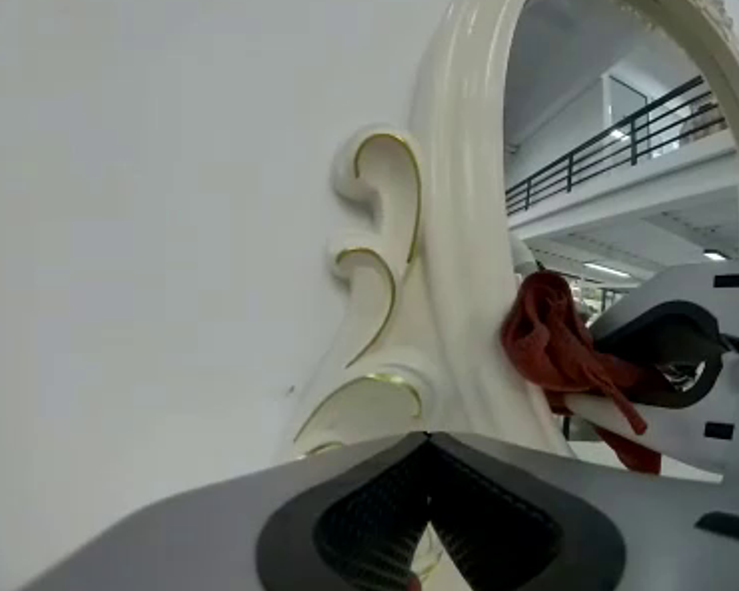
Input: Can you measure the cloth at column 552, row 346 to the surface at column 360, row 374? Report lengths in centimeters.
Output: 10cm
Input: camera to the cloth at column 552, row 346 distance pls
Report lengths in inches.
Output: 5in
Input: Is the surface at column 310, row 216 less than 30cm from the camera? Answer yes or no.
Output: yes
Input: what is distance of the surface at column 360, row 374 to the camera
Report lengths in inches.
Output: 7in
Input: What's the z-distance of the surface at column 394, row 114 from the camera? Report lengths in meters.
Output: 0.16m
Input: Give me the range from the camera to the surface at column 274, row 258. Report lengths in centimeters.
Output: 17cm
